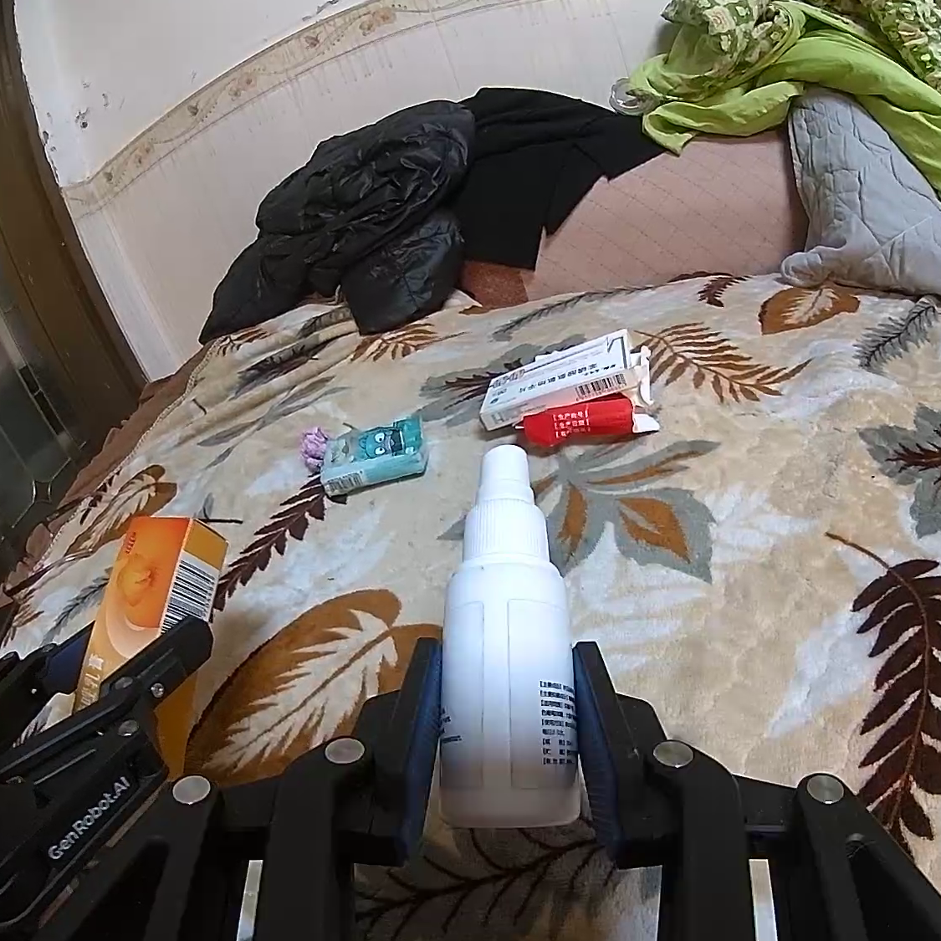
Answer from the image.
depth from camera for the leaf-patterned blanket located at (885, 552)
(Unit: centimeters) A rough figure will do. 20 centimeters.
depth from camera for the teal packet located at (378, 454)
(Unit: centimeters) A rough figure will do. 34 centimeters.
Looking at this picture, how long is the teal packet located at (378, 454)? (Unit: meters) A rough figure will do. 0.07 meters.
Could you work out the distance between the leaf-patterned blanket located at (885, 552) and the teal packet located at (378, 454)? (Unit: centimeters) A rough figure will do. 31 centimeters.
